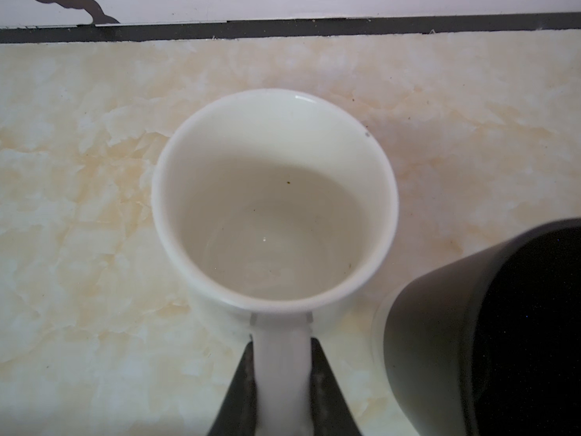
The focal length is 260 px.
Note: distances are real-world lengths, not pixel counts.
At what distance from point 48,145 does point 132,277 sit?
12.0 cm

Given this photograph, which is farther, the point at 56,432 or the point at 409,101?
the point at 409,101

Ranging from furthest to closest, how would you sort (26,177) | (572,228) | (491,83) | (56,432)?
(491,83) > (26,177) > (56,432) > (572,228)

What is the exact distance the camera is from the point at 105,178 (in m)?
0.18

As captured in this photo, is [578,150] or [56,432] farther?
[578,150]

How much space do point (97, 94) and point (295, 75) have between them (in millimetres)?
160

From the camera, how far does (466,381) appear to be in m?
0.07

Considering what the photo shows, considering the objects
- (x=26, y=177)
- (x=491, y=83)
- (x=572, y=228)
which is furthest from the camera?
(x=491, y=83)

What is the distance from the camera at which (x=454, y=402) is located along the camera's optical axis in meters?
0.07

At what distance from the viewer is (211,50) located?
21.6 cm

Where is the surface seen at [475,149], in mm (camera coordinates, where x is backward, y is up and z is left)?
(-197, 48, -137)

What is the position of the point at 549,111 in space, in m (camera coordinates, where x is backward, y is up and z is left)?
(-0.207, 0.078, -0.201)

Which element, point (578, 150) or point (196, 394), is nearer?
point (196, 394)

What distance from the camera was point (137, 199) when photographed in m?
0.18

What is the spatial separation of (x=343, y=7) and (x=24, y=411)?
0.36 metres

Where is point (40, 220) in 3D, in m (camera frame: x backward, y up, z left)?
(-0.175, -0.001, 0.171)

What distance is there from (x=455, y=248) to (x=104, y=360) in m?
0.23

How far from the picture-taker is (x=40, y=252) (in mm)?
170

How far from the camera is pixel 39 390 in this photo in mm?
151

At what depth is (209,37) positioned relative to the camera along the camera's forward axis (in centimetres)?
23.2

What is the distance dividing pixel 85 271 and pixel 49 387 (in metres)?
0.06

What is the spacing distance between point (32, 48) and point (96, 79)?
0.232ft

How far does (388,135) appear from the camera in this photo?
7.81 inches
